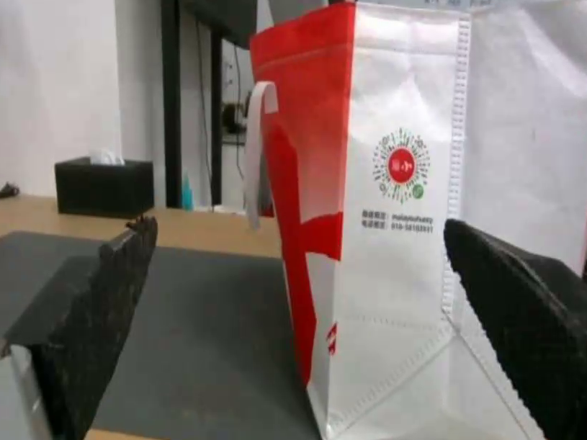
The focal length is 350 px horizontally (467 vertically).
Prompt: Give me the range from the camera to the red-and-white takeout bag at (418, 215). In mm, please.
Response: 297 mm

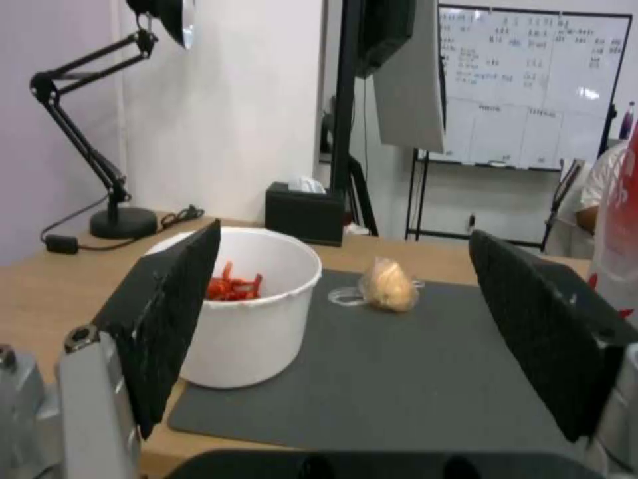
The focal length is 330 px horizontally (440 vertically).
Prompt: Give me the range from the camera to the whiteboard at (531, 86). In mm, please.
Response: 2766 mm

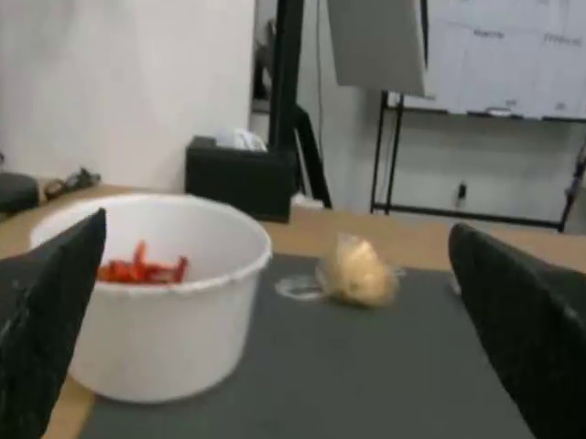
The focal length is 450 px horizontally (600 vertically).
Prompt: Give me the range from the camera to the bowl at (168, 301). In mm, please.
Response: 338 mm

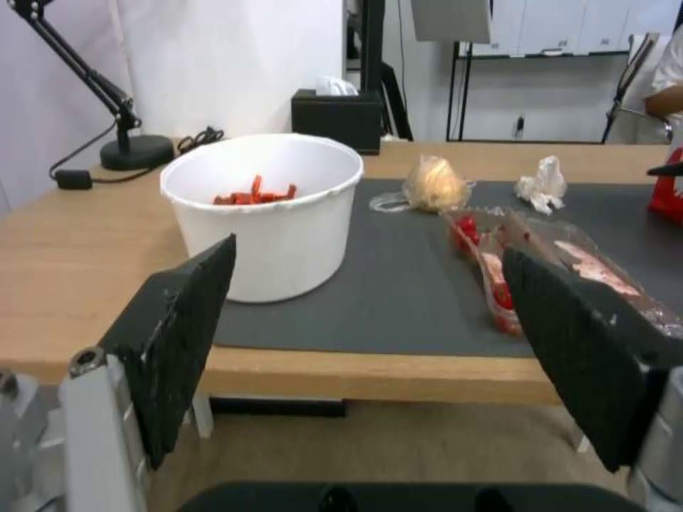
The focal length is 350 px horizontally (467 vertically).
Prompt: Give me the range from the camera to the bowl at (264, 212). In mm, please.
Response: 316 mm

